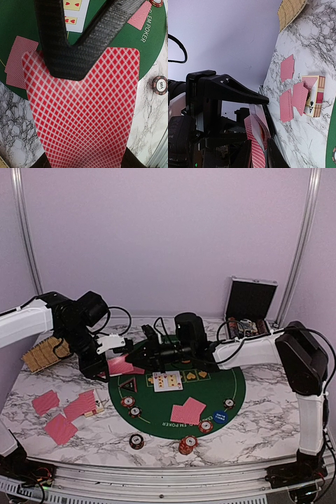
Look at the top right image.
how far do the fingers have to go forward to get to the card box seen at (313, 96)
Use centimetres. about 13.9cm
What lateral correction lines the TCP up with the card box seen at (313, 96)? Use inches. 4.7in right
